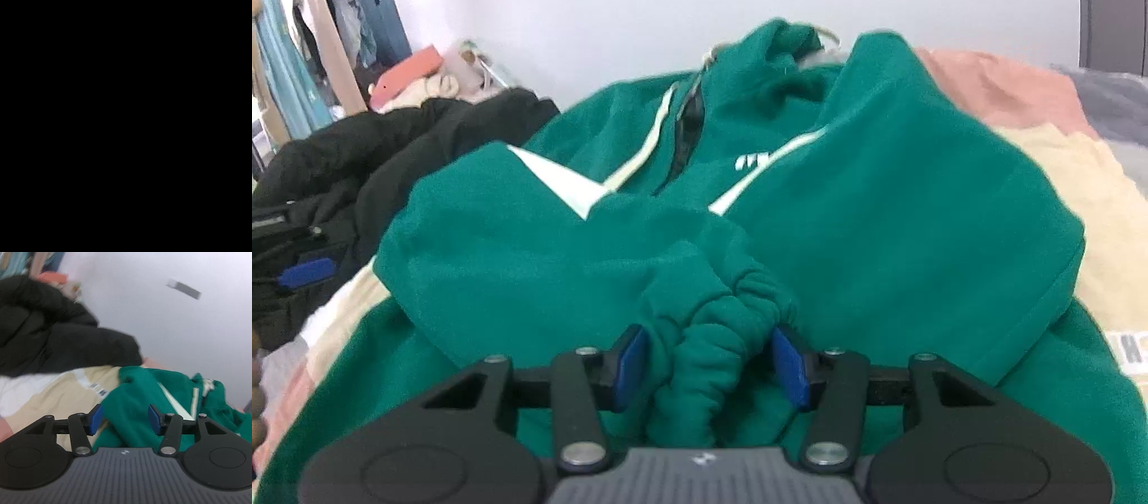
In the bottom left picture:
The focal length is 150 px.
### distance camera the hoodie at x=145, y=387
Approximately 29.6 cm.

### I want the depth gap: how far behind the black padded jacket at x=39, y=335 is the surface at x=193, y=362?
Close to 116.3 cm.

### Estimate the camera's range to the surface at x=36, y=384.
The surface at x=36, y=384 sits about 26.1 cm away.

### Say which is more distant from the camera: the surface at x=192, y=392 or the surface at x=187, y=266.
The surface at x=187, y=266 is farther.

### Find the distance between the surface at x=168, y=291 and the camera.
About 126.6 cm.

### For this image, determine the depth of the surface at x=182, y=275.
I'd say 115.8 cm.

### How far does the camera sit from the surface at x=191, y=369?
It's 150.8 cm away.

